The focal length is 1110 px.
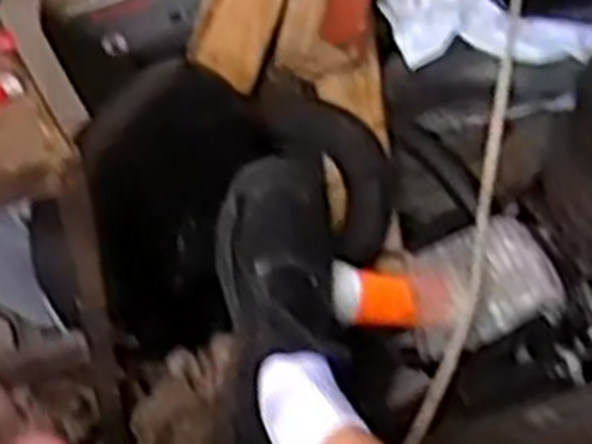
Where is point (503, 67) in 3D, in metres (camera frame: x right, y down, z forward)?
(0.208, -0.157, 1.149)

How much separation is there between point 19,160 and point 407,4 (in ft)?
1.962

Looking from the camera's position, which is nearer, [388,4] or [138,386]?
[138,386]

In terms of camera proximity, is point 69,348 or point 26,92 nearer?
point 26,92

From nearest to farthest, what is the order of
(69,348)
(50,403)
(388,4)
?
1. (69,348)
2. (50,403)
3. (388,4)

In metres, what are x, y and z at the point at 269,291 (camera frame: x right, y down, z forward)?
(-0.023, 0.057, 0.930)

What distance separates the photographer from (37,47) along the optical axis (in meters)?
1.174

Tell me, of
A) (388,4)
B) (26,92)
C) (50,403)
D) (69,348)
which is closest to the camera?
(26,92)

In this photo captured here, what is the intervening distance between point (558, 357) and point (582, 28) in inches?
13.05

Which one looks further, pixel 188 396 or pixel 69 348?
pixel 188 396

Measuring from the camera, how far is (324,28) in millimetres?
1175

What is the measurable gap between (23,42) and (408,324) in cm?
50.6

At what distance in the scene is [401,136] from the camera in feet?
3.950

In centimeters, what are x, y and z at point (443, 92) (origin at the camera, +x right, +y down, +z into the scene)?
(15.5, -13.9, 120.0)

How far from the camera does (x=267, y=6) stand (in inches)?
49.78

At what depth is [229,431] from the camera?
98.2 centimetres

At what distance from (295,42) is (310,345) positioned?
1.319ft

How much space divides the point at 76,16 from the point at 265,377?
0.596 meters

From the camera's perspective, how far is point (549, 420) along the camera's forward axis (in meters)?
1.028

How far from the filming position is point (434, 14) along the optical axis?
3.950ft

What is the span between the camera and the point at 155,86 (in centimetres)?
105.3

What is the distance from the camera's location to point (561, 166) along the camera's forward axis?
109.3cm

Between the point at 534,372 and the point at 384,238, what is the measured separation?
18.9 centimetres
